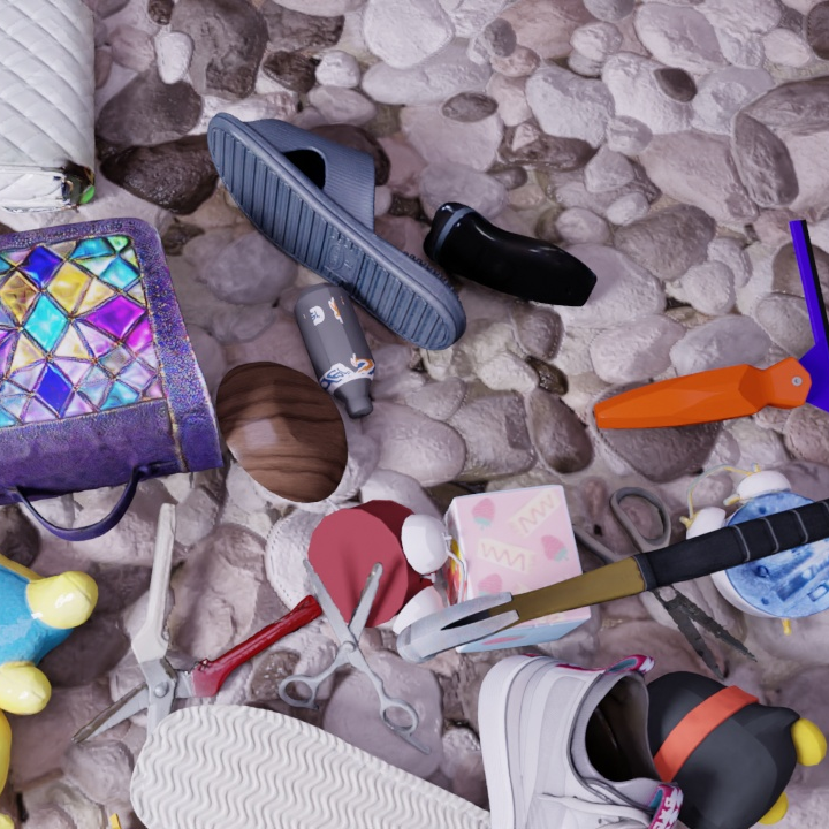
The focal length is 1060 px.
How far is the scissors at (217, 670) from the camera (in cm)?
75.2
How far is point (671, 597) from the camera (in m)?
0.75
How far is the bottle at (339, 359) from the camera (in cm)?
82.7
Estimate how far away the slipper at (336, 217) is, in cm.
84.8
